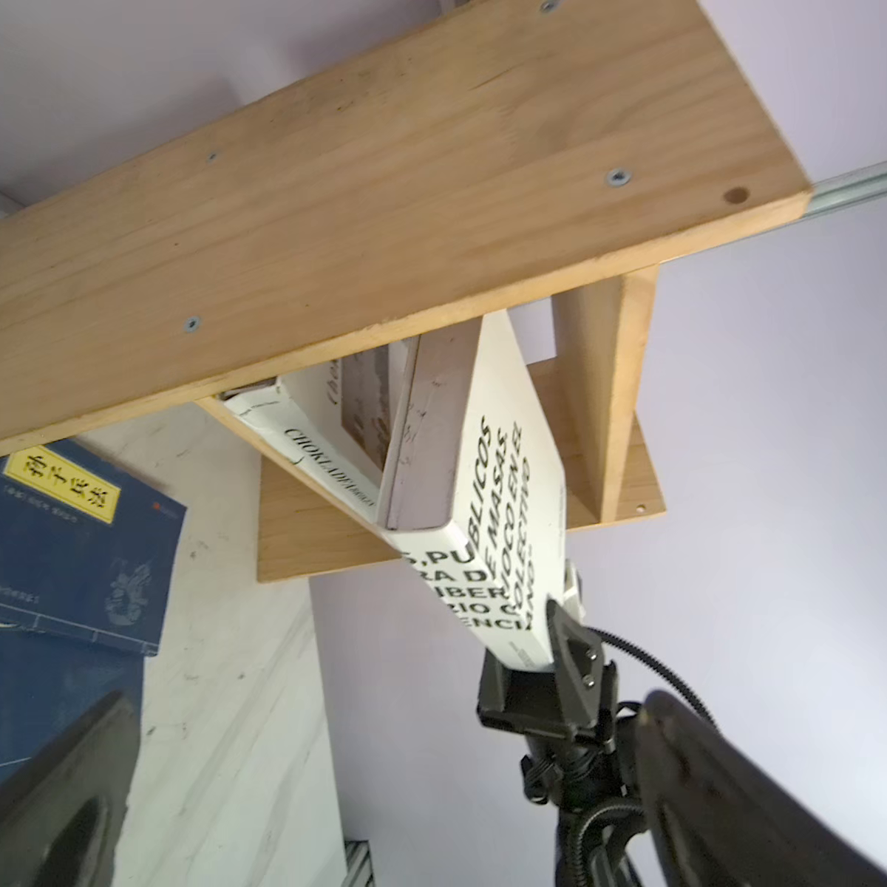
Answer right or left: which side of the gripper is the white book at pixel (472,488) on in the image? Right.
For a robot that picked up the white book at pixel (472,488), which way would it carry it to reach the navy book at pixel (58,537), left or right in the frame? Left.
Would getting the navy book at pixel (58,537) to the white book at pixel (472,488) involve moving it closer to the camera or farther from the camera? Closer.
